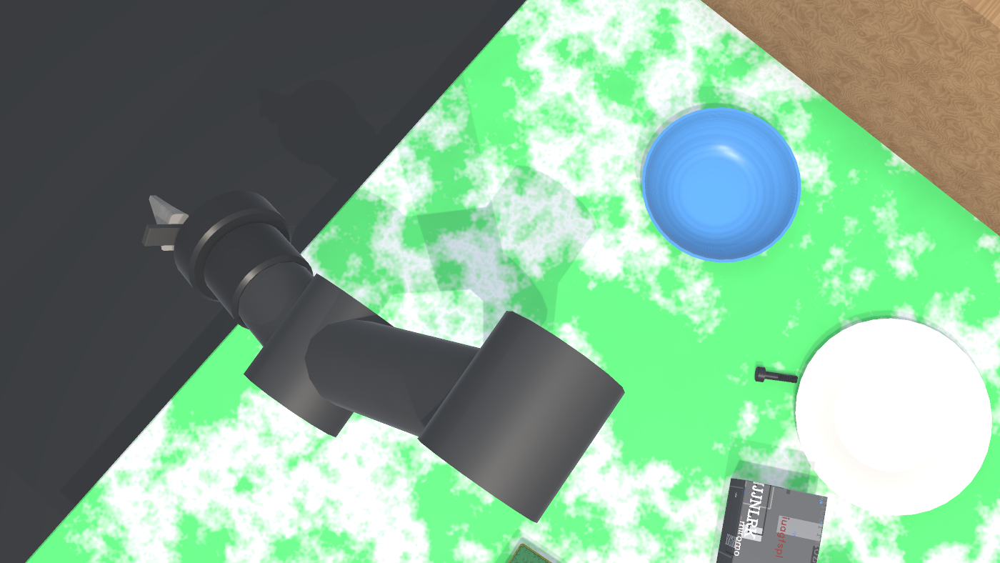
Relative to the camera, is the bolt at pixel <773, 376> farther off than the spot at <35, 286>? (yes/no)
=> no
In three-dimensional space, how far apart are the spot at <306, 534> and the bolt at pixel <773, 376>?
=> 19.3 in
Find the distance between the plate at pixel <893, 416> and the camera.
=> 43.9 in
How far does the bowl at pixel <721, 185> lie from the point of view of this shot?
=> 45.4 in
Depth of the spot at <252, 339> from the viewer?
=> 44.8 in
